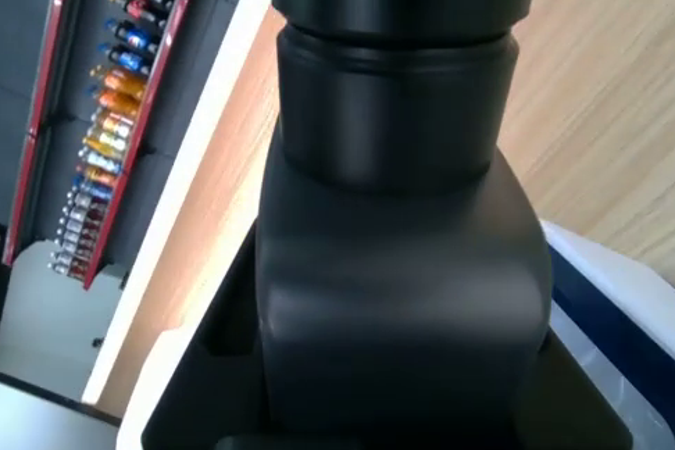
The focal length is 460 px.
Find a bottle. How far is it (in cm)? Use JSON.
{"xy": [129, 35], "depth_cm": 168.3}
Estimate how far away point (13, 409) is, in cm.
58.8
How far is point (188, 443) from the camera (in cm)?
6.6
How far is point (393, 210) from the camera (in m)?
0.06
